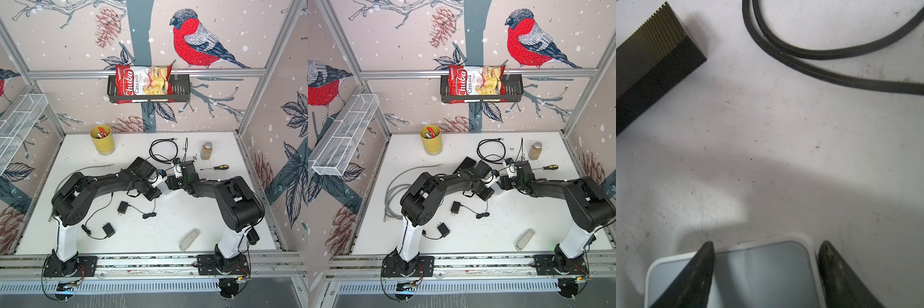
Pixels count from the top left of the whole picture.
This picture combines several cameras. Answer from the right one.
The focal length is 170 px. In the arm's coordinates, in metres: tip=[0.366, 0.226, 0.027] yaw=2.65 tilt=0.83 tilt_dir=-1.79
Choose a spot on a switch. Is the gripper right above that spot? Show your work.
Switch: at (762, 274)
Spot straight below the gripper: (774, 244)
Error right in the picture ≈ -0.001 m
Error up in the picture ≈ -0.011 m
Picture right, in the arm's axes = (cos(yaw), sin(yaw)) = (cos(2.65), sin(2.65)) = (-0.882, 0.472)
Picture up, in the arm's axes = (-sin(yaw), cos(yaw)) = (-0.472, -0.882)
Move = error right × picture right + error up × picture up = -0.001 × (-0.882, 0.472) + (-0.011) × (-0.472, -0.882) = (0.006, 0.009) m
New position = tip + move = (0.366, 0.226) + (0.006, 0.009) = (0.372, 0.235) m
Distance to move = √(0.006² + 0.009²) = 0.011 m
Lined up (within 0.02 m)? 0.011 < 0.02, so yes
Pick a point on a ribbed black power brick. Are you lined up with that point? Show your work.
Ribbed black power brick: at (633, 77)
Spot straight below the gripper: (774, 244)
Error right in the picture ≈ -0.123 m
Error up in the picture ≈ 0.129 m
Picture right, in the arm's axes = (cos(yaw), sin(yaw)) = (cos(2.65), sin(2.65)) = (-0.882, 0.472)
Picture up, in the arm's axes = (-sin(yaw), cos(yaw)) = (-0.472, -0.882)
Move = error right × picture right + error up × picture up = -0.123 × (-0.882, 0.472) + 0.129 × (-0.472, -0.882) = (0.048, -0.172) m
New position = tip + move = (0.366, 0.226) + (0.048, -0.172) = (0.414, 0.054) m
Distance to move = √(0.048² + (-0.172)²) = 0.179 m
Lined up (within 0.02 m)? 0.179 ≥ 0.02, so no
